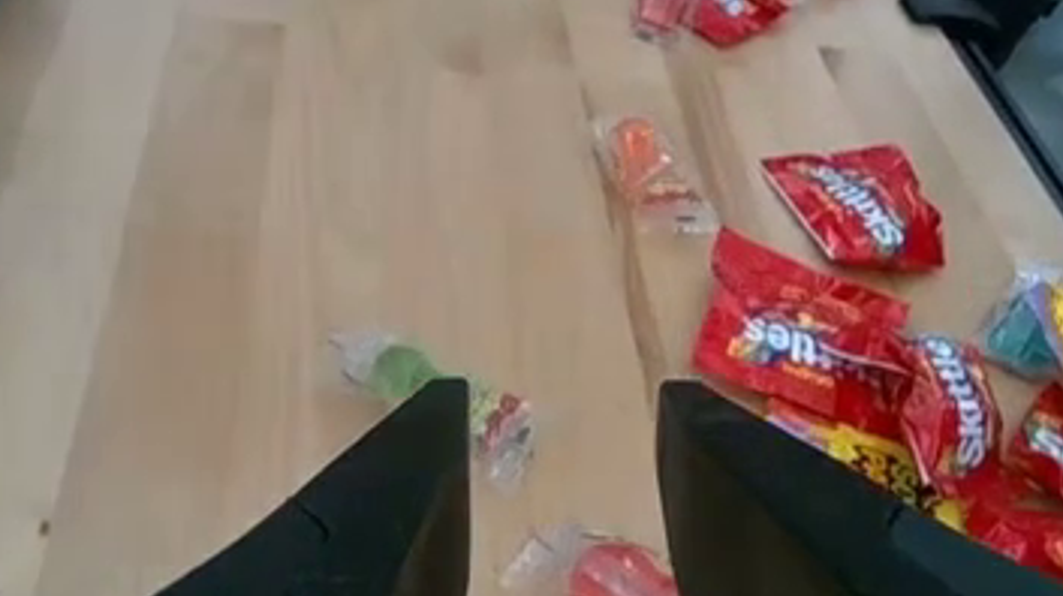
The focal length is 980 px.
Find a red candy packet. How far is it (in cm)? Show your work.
Location: (850, 191)
Edges: (787, 207), (932, 207)
Span in pixels = 932 - 787 = 145 px
True span ≈ 6.3 cm
Distance = focal length * true span / span in pixels = 980 * 6.3 / 145 = 42.6 cm
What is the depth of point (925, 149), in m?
0.481
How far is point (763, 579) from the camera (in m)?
0.080
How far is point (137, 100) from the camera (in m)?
0.403
